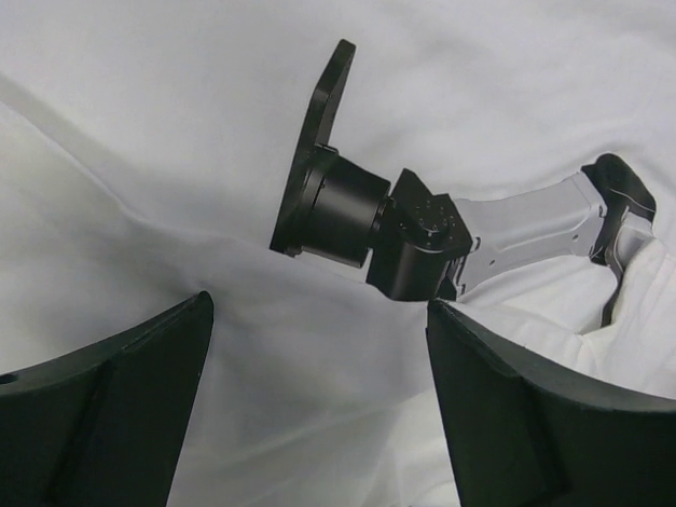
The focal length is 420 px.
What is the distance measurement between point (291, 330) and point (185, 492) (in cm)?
7.4

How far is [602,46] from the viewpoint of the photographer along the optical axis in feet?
0.742

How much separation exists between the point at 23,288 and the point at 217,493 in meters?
0.106

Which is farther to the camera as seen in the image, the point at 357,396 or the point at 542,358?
the point at 357,396

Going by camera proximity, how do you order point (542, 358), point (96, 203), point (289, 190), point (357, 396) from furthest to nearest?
point (357, 396) → point (289, 190) → point (96, 203) → point (542, 358)

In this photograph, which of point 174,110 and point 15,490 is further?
point 174,110

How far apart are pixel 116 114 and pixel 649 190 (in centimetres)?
29.9

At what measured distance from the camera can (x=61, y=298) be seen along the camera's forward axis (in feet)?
0.433

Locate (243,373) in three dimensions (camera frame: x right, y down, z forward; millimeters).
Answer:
(-37, 47, 164)

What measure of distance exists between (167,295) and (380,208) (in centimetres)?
8.3

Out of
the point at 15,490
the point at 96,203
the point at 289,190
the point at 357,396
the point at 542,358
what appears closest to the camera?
the point at 15,490

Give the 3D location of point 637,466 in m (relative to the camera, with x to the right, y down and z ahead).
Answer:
(0.036, 0.026, 0.050)

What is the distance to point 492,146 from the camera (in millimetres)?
202

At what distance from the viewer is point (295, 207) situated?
15.5cm

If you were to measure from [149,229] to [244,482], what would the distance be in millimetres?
109

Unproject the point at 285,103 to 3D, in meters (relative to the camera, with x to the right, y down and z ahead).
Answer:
(-0.019, -0.055, 0.155)

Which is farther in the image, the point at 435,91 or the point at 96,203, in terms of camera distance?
the point at 435,91

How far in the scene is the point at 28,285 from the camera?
5.03 inches

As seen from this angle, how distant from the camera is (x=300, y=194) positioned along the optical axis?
6.01 inches

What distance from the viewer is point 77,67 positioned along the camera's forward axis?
0.125 m

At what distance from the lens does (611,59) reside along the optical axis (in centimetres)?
23.2

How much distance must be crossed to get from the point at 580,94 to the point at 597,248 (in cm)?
8.5

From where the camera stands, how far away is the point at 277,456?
17.6cm
